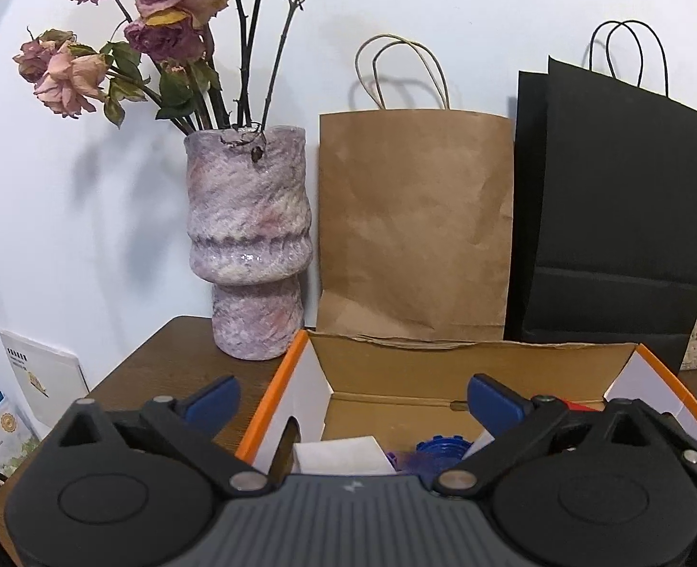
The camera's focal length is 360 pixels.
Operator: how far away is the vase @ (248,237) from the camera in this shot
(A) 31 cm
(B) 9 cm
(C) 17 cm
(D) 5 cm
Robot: A
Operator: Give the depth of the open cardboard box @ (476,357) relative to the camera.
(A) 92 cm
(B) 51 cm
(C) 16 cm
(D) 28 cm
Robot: D
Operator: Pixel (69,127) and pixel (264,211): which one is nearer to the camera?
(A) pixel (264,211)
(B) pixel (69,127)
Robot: A
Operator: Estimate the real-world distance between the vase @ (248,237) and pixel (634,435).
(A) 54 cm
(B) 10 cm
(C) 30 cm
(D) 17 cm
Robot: C
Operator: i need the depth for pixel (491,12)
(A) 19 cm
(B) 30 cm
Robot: B
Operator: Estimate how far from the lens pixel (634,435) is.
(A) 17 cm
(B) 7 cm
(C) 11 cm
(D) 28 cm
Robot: B
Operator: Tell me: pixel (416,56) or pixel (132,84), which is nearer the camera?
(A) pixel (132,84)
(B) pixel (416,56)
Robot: A
